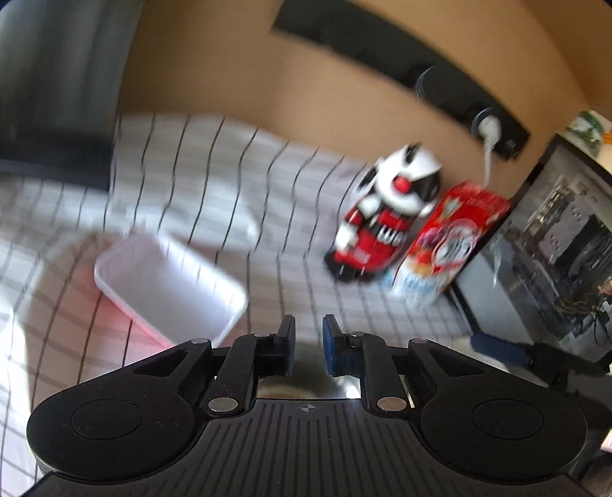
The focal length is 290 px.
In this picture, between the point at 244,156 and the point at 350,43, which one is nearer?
the point at 350,43

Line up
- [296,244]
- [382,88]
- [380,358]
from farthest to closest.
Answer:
[296,244]
[382,88]
[380,358]

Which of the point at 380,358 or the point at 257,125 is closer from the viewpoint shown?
the point at 380,358

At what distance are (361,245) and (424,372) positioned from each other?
33.9 centimetres

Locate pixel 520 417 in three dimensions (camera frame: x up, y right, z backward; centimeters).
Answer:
(-3.9, 5.0, -4.4)

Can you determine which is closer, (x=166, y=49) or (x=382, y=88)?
(x=166, y=49)

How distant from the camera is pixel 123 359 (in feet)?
0.79

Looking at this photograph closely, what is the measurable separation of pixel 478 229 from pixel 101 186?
1.915ft

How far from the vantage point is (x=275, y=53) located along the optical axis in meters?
0.31

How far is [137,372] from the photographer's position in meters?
0.07

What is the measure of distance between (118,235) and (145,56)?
25.0 centimetres

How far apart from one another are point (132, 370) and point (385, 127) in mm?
441

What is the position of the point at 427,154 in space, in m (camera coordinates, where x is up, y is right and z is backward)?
(0.131, 0.161, -0.345)

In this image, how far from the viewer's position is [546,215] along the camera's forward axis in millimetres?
373

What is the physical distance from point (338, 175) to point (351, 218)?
11.2 cm

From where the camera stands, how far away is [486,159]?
14.95 inches

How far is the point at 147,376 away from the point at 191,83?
1.243ft

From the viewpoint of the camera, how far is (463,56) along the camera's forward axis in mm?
316

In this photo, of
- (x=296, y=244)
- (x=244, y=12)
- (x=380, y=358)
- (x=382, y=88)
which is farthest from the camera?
(x=296, y=244)

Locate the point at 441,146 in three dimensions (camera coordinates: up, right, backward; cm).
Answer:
(18.2, 23.2, -43.4)

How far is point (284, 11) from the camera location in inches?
10.33

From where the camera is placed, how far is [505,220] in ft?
1.50

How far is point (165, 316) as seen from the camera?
0.30 meters
